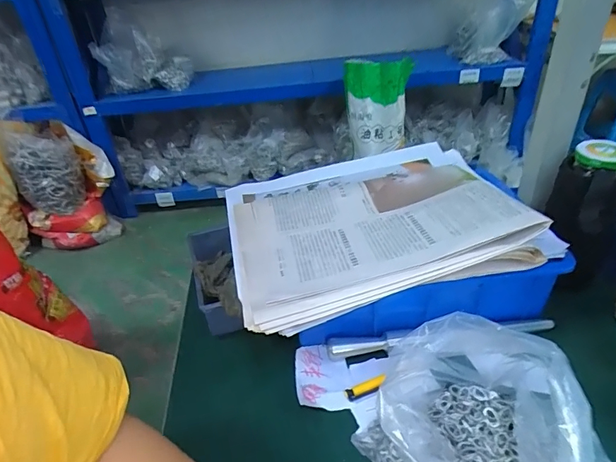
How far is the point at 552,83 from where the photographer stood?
0.432 m

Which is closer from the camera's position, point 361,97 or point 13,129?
point 361,97

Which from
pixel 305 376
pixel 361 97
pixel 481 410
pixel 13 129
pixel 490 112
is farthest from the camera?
pixel 13 129

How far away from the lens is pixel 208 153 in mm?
2188

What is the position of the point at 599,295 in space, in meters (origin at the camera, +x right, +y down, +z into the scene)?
(0.335, 0.074, 0.484)

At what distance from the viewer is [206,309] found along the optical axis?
17.43 inches

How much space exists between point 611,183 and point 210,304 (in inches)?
16.13

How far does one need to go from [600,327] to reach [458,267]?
209 mm

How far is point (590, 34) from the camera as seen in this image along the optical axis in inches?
15.50

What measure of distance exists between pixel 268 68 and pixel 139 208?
1091 millimetres

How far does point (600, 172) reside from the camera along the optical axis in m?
0.404

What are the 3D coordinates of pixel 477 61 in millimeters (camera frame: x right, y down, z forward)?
(643, -646, 1601)

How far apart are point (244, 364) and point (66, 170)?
1988mm

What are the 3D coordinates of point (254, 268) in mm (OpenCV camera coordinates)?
(-54, 37, 424)

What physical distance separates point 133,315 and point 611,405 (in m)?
1.586

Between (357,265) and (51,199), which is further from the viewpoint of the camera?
(51,199)

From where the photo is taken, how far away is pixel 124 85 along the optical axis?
2.520 m

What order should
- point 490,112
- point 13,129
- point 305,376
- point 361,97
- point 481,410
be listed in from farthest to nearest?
point 13,129, point 490,112, point 361,97, point 305,376, point 481,410

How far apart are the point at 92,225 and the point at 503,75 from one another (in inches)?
77.12

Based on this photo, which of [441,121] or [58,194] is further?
[58,194]

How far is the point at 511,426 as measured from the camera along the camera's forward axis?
13.65 inches

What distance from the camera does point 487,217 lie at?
0.398m

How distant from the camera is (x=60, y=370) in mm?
245
